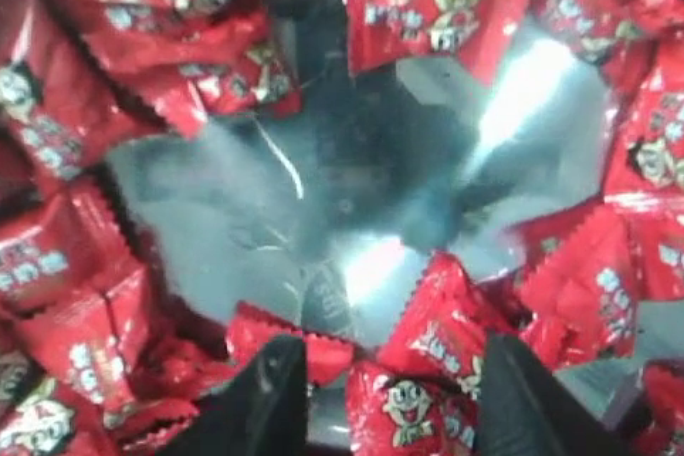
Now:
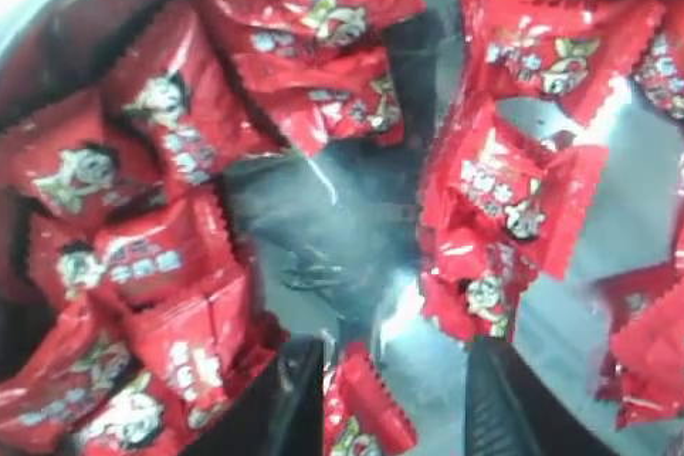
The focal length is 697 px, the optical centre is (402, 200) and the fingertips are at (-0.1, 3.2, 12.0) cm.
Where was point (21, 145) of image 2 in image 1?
out of view
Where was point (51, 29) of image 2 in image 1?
out of view
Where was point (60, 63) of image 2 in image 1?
out of view
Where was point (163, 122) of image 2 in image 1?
[16, 116]
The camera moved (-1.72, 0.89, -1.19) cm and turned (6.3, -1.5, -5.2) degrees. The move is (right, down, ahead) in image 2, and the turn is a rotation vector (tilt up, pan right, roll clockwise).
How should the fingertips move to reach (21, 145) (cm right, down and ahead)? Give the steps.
Match in image 1: out of view, so can't triangulate
Depth by eye ≈ 13.8 cm
Right of the camera = (x − centre x) × depth ÷ focal length = (21 − 402) × 13.8 ÷ 697 = -7.5 cm
Down from the camera = (y − centre y) × depth ÷ focal length = (145 − 200) × 13.8 ÷ 697 = -1.1 cm
Offset = (right, down, depth) − fingertips = (-7.5, -1.1, 13.8) − (-0.1, 3.2, 12.0) = (-7.4, -4.3, 1.8) cm
Between the fingers? no
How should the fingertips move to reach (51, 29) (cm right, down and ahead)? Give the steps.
Match in image 1: out of view, so can't triangulate
Depth by eye ≈ 13.1 cm
Right of the camera = (x − centre x) × depth ÷ focal length = (51 − 402) × 13.1 ÷ 697 = -6.6 cm
Down from the camera = (y − centre y) × depth ÷ focal length = (29 − 200) × 13.1 ÷ 697 = -3.2 cm
Offset = (right, down, depth) − fingertips = (-6.6, -3.2, 13.1) − (-0.1, 3.2, 12.0) = (-6.5, -6.4, 1.1) cm
Between the fingers? no
